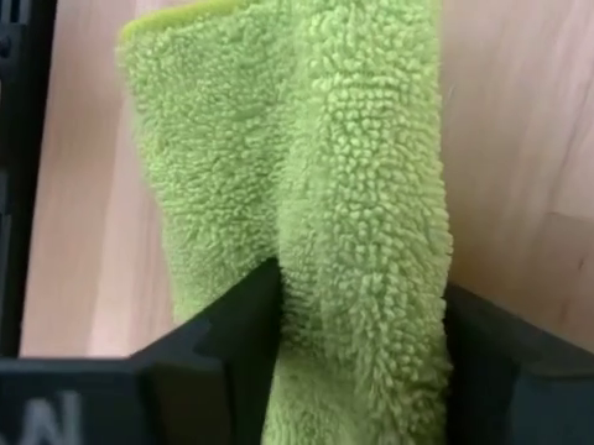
Q: Which is the more distant of the spot at (286, 82) and the spot at (349, 37)? Use a full sentence.
A: Checking the spot at (286, 82) against the spot at (349, 37), the farther from the camera turns out to be the spot at (286, 82).
Q: Compute the depth of the spot at (348, 344) in camera coordinates. Use a full sentence.
A: The range from the camera to the spot at (348, 344) is 8 cm.
Q: Tell me the distance from the camera to the spot at (451, 425). Use a full sentence.
A: The camera is separated from the spot at (451, 425) by 8 cm.
Q: Of the two, the spot at (256, 139) and the spot at (333, 158), which is closest to the camera? Use a full sentence.
A: Between the spot at (256, 139) and the spot at (333, 158), the lens is nearest to the spot at (333, 158).
Q: please estimate depth for the spot at (218, 83)
Use a full sentence.
A: The z-distance from the camera to the spot at (218, 83) is 11 cm.
